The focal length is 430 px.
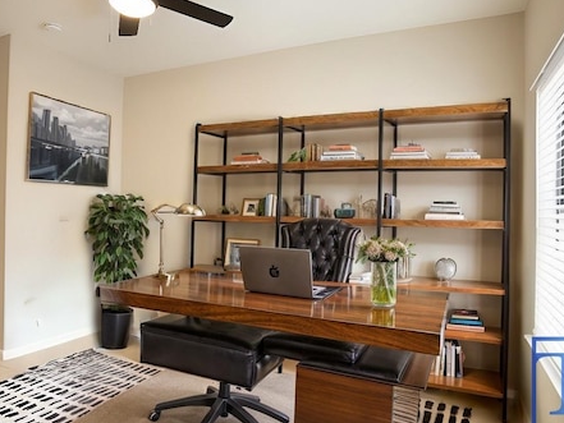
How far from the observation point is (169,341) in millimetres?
2215

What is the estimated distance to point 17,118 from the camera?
347 cm

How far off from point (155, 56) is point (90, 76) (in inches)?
30.0

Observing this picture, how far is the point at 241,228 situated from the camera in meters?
3.93

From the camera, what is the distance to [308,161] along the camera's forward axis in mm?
3359

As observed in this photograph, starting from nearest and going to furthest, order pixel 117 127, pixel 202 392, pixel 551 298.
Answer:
pixel 551 298
pixel 202 392
pixel 117 127

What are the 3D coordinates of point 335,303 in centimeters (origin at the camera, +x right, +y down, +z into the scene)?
(24, 42, 198)

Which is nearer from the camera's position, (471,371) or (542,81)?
(542,81)

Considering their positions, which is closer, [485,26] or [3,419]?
[3,419]

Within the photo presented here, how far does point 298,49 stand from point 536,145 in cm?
202

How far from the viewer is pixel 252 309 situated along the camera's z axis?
1.80m

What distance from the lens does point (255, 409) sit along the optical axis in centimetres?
248

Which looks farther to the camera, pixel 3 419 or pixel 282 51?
pixel 282 51

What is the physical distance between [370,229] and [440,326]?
187 cm

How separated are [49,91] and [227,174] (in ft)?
5.75

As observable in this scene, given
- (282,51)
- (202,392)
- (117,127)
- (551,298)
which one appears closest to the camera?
(551,298)

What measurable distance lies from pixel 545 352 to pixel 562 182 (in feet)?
2.67

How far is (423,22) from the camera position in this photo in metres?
3.20

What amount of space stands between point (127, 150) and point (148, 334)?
2780mm

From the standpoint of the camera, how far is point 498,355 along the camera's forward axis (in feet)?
10.2

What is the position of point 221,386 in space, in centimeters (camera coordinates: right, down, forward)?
(-35, 100, 244)

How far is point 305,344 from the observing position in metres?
2.08

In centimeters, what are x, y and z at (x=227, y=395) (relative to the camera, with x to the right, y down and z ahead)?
(-32, 105, 244)
